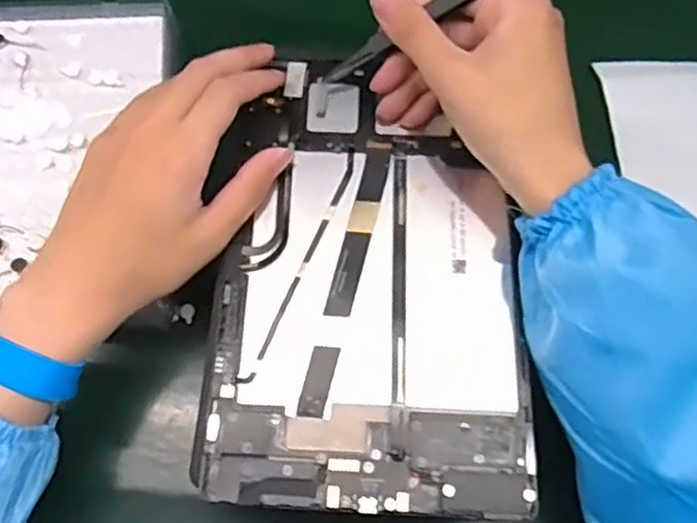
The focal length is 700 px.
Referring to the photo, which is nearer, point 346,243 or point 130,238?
point 130,238

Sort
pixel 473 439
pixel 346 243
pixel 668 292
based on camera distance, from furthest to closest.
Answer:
pixel 346 243, pixel 473 439, pixel 668 292

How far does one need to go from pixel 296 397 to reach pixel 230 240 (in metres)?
0.09

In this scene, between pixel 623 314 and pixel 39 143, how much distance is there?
0.34 meters

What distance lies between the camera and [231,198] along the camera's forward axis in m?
0.35

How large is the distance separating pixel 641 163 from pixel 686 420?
0.724 ft

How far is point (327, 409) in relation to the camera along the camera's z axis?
1.087ft

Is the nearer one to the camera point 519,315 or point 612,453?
point 612,453

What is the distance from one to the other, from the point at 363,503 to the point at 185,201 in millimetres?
161

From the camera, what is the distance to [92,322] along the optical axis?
323 mm

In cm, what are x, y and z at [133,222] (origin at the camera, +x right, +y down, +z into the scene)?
(-10.0, -1.8, 32.0)

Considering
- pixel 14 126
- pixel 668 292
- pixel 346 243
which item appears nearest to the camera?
pixel 668 292

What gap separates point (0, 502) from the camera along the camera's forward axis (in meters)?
0.30

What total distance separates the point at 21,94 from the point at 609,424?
15.03 inches

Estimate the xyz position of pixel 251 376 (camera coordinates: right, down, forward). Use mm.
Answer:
(-47, 55, 336)

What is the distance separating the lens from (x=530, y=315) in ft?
1.14

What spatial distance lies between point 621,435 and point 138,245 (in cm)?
23.1

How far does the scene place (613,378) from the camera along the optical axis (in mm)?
305

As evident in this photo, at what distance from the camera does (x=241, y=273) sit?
1.160 ft

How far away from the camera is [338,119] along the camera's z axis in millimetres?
389

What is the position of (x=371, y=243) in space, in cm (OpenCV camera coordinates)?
(1.2, -1.0, 36.2)

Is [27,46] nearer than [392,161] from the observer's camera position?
No

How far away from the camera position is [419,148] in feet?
1.25
